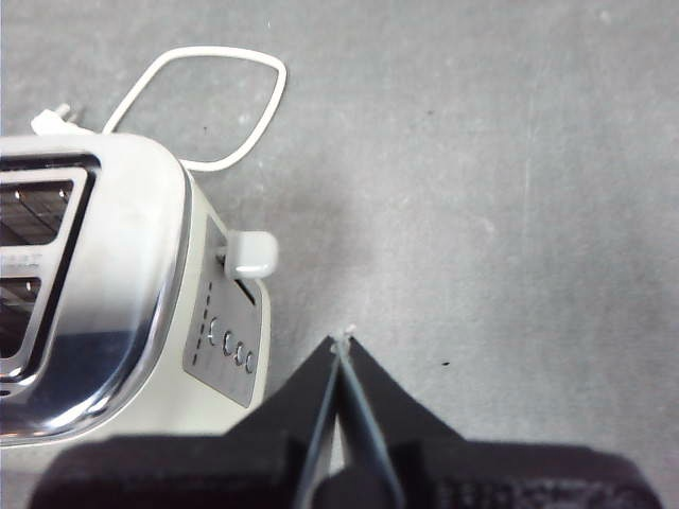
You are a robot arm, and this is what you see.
**If a person has spotted the white lever, is looking rightward in the picture the right advice for finding the toaster?
A) no
B) yes**
A)

**Would a coin placed midway between the white lever and the toaster be on the left of the toaster in the photo?
A) no
B) yes**
A)

